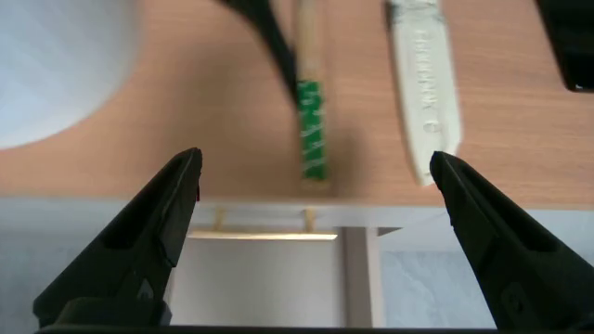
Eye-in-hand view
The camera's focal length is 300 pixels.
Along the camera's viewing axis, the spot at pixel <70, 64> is 18 centimetres out.
